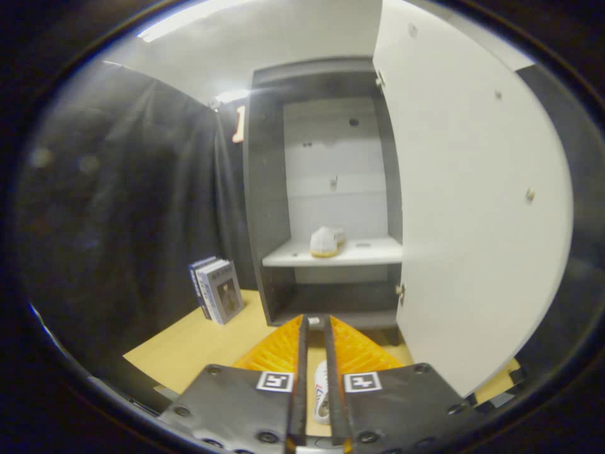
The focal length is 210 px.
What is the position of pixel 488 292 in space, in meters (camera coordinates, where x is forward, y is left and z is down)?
(0.132, -0.182, 0.073)

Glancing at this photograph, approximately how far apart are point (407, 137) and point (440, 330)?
0.383 metres

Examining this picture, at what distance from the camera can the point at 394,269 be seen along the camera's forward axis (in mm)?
626

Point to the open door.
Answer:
(481, 208)

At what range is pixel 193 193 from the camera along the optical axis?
0.986 m

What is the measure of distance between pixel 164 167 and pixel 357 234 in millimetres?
925

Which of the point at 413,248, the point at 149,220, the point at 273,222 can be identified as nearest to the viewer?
the point at 413,248

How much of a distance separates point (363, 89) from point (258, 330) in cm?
101.7

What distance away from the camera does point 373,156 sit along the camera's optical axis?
65.2 cm

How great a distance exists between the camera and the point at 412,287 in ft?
1.167

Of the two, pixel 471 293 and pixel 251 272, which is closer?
pixel 471 293

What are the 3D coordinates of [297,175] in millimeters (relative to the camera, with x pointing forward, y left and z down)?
(730, 22, -214)

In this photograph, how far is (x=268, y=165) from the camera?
0.574 m

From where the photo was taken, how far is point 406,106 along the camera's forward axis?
0.286m

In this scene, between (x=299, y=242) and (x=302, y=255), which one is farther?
(x=299, y=242)

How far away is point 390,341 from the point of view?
492 mm

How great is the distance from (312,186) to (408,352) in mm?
695

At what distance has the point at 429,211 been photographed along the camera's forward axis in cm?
28.1
